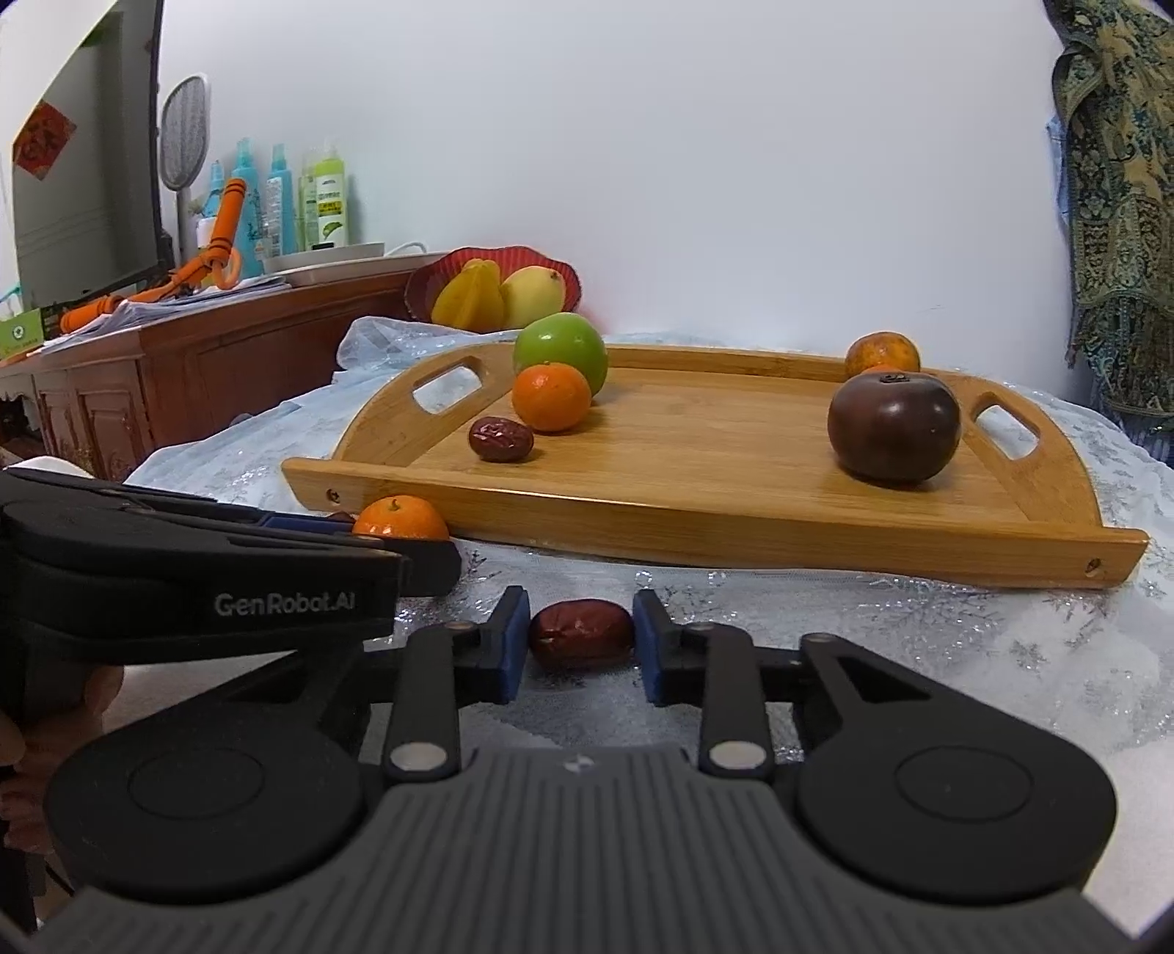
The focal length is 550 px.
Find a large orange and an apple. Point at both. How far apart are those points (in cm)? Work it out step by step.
Large orange: at (552, 395), depth ≈ 27.7 cm
Apple: at (556, 339), depth ≈ 31.3 cm
Gap across the image ≈ 3.8 cm
Depth gap = 31.3 − 27.7 = 3.6 cm
Total distance = √(gap across the image² + depth gap²) = √(3.8² + 3.6²) = 5.2 cm
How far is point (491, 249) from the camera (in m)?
0.713
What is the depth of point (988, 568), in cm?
15.2
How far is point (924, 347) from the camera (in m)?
0.619
